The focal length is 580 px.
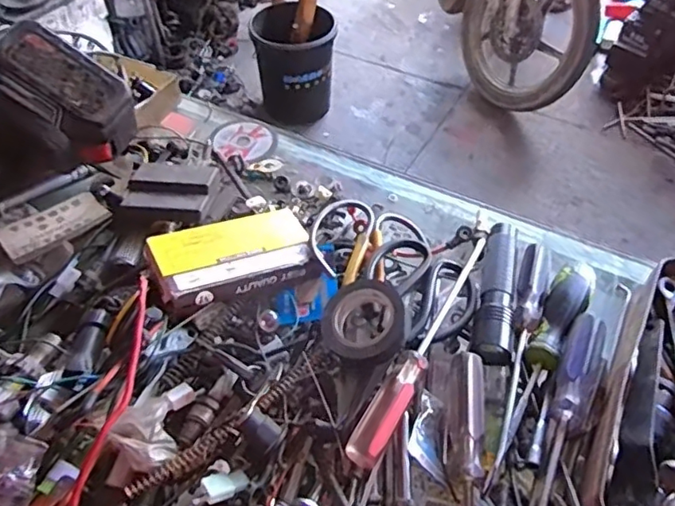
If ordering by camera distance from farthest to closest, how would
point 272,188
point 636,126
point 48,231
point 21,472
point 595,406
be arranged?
point 636,126
point 272,188
point 48,231
point 595,406
point 21,472

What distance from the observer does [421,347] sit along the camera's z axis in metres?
0.454

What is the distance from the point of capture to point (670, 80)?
2132 millimetres

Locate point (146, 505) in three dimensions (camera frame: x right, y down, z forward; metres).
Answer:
(-0.131, 0.173, 0.396)

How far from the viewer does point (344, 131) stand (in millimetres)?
2179

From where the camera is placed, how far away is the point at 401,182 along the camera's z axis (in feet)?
2.029

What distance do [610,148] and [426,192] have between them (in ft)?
5.727

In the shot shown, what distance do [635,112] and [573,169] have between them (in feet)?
1.283

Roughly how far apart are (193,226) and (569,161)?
1826 millimetres

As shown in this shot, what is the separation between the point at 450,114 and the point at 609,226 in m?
0.700

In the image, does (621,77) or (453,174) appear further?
(621,77)

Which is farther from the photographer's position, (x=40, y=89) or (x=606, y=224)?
(x=606, y=224)

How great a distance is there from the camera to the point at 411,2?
273.1 cm

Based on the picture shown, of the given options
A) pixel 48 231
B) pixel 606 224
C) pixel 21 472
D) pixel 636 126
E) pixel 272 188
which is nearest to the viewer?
pixel 21 472

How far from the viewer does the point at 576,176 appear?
6.610 ft

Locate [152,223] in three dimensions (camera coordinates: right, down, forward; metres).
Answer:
(-0.173, -0.027, 0.541)

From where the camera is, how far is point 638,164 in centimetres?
204.3

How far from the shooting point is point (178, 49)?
2250mm

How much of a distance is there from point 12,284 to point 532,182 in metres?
1.781

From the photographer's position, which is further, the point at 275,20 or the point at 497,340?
the point at 275,20

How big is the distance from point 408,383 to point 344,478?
8.2 cm

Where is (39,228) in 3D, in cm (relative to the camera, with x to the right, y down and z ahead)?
(-26.4, -2.1, 51.2)

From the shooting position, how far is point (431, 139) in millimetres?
2124
